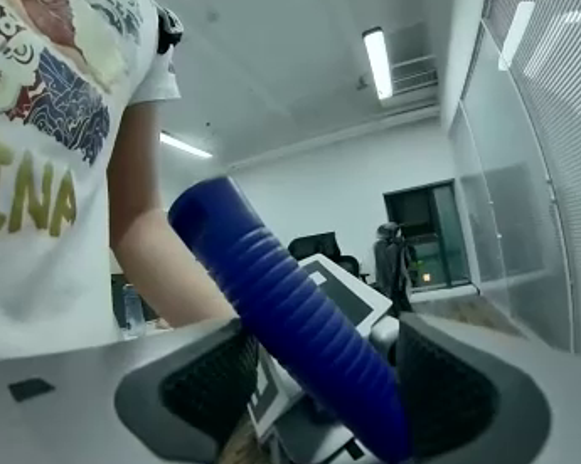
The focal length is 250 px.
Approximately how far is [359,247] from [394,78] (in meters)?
2.933

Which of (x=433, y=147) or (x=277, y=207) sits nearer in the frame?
(x=433, y=147)

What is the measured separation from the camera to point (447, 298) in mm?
3659

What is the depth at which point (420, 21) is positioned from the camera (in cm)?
244.5

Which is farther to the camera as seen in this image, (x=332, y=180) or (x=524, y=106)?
(x=332, y=180)

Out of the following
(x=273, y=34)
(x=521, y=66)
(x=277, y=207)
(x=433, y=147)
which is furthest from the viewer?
(x=277, y=207)

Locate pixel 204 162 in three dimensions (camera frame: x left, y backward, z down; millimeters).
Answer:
(1997, -5611, -1555)

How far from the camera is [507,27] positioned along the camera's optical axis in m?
0.896

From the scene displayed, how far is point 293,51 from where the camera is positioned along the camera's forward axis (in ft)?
9.743

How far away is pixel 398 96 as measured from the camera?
346.1 cm

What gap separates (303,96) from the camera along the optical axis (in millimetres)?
3975

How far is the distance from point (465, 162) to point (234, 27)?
3.471 m

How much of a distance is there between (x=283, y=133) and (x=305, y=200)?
1.406 m

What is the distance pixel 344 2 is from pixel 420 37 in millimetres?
1428

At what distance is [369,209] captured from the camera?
4.305m

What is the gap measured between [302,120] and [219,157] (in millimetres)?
2031

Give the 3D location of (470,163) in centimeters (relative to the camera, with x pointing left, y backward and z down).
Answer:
(-223.7, -261.2, -80.1)

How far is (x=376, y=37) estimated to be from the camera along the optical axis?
1.928 metres

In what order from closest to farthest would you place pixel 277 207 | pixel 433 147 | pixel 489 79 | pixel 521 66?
pixel 521 66, pixel 489 79, pixel 433 147, pixel 277 207

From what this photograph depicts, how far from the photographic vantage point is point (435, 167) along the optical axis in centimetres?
379.8

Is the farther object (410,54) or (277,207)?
(277,207)

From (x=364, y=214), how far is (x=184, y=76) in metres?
3.641

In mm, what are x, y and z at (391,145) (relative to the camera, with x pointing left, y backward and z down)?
(-1776, -4070, -1513)
